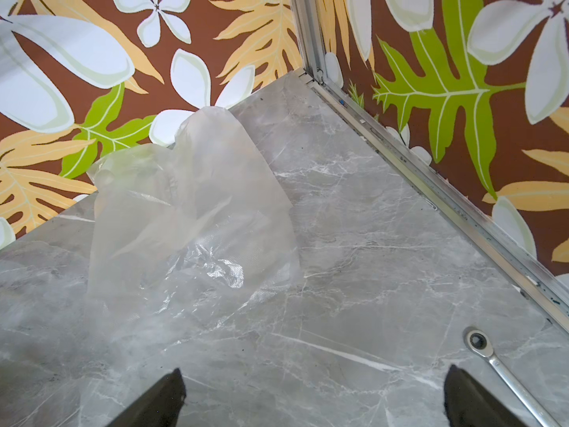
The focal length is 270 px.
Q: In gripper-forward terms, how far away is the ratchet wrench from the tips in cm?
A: About 9.9 cm
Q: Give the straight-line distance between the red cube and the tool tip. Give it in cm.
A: No red cube visible
